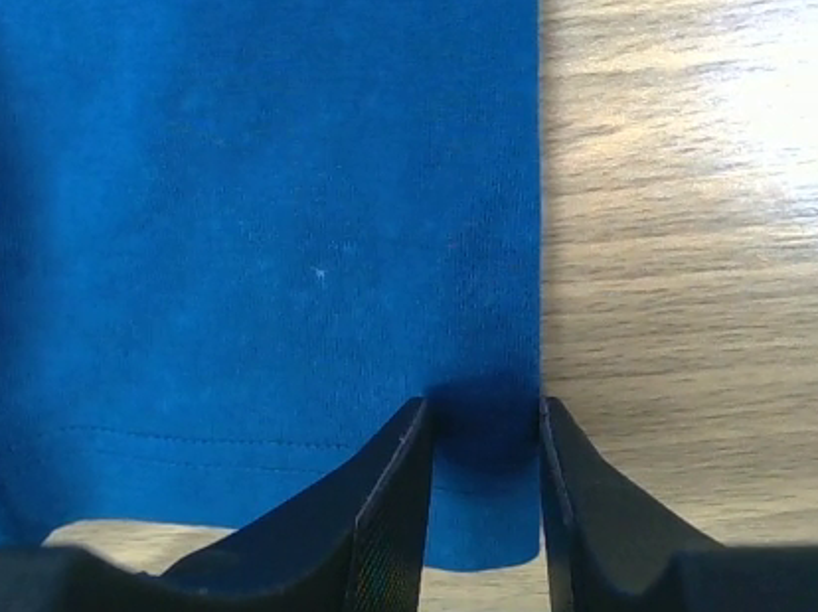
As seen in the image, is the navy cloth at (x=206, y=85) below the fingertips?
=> no
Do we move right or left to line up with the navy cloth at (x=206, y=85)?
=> left
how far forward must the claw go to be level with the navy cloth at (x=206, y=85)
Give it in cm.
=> 3.2
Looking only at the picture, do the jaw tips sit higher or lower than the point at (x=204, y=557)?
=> higher
